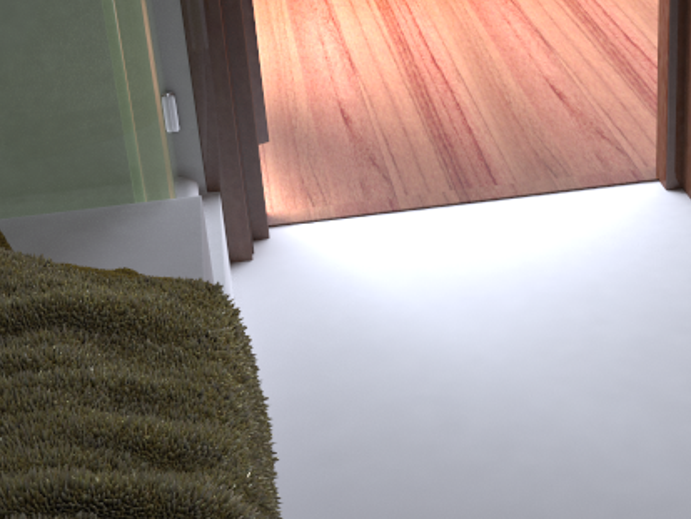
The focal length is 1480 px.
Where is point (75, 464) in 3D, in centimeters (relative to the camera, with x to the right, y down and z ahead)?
(-19, 14, 102)

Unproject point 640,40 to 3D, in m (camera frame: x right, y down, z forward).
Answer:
(0.64, -0.48, 3.24)

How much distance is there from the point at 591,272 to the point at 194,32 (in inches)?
28.0

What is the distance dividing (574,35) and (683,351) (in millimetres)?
1396

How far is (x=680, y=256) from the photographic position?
2.32 metres

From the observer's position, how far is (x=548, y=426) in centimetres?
192

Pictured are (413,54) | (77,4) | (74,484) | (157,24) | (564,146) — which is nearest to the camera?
(74,484)

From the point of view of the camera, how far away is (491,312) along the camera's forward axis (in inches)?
86.8

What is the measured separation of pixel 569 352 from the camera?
2.08m

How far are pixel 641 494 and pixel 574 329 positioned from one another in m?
0.41

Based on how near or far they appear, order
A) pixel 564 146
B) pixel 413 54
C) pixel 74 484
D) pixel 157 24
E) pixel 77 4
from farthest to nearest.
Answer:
pixel 413 54, pixel 564 146, pixel 157 24, pixel 77 4, pixel 74 484

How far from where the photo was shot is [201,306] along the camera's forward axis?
1.27m

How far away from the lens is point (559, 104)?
9.63 ft

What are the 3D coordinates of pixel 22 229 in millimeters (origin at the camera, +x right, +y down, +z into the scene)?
(-328, -30, 1512)

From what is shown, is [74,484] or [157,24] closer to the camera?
[74,484]

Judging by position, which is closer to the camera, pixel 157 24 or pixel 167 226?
pixel 167 226

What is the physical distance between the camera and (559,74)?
10.1 feet

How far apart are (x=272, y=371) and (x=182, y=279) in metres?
0.80

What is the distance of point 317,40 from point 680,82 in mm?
1169

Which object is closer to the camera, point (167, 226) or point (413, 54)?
point (167, 226)

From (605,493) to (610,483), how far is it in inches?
0.9

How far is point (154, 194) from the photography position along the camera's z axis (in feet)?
5.12

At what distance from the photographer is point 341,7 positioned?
364 cm
